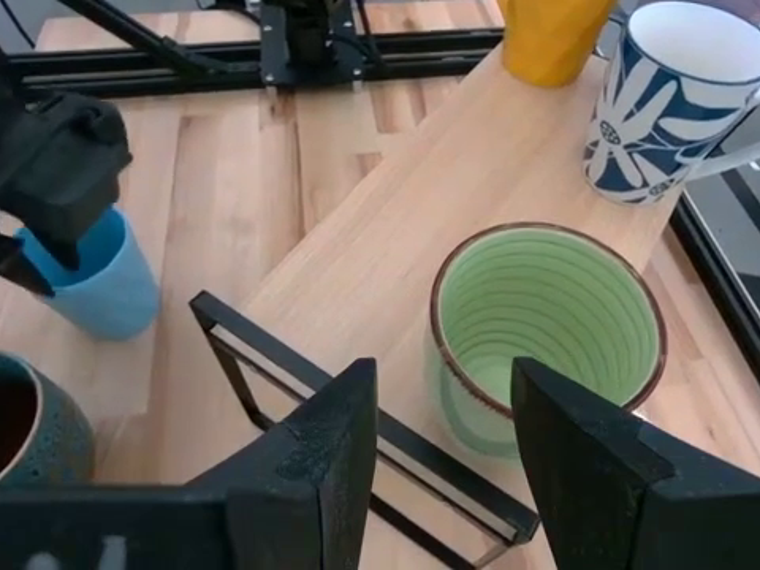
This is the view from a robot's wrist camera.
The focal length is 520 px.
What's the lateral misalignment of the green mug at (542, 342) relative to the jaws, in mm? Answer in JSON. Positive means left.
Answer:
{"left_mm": -59}
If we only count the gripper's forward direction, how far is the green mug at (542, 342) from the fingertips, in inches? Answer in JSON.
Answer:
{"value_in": 5.2}
